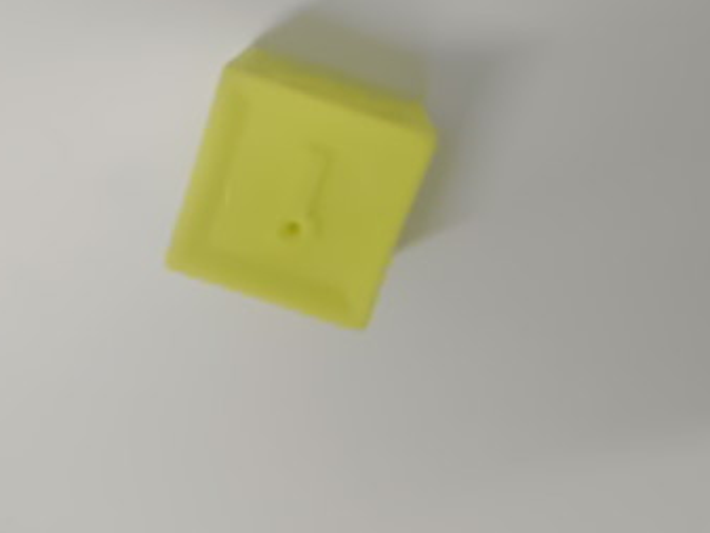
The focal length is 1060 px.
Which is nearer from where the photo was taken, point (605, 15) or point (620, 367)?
point (605, 15)

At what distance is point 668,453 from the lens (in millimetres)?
335

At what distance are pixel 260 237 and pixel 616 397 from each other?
13.2cm

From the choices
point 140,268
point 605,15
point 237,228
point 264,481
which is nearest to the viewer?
point 237,228

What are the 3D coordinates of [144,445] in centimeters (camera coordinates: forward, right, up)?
(33.4, -6.6, -5.6)

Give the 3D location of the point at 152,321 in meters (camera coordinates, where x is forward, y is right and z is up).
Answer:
(0.322, -0.061, -0.017)

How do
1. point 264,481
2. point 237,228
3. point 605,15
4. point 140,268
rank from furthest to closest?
point 264,481 → point 140,268 → point 605,15 → point 237,228

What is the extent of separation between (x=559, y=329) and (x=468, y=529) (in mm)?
72

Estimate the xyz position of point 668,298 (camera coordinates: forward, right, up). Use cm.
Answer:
(32.1, 9.3, -0.9)

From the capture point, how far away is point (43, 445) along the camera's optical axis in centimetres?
33.4

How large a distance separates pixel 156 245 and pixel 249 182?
0.068 metres

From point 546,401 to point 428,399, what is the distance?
36mm

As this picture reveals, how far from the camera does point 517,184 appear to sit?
310mm

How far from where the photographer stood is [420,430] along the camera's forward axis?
333 millimetres

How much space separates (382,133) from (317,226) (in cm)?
2.8

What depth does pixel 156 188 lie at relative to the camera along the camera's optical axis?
310 millimetres

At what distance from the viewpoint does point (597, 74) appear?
301mm

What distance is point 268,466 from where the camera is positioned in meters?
0.337

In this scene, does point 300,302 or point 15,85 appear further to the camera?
point 15,85

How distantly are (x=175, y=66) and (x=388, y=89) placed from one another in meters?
0.061

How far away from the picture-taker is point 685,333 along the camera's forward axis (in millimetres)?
324

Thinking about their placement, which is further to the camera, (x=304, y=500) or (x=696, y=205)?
(x=304, y=500)

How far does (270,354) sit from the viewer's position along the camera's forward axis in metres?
0.326
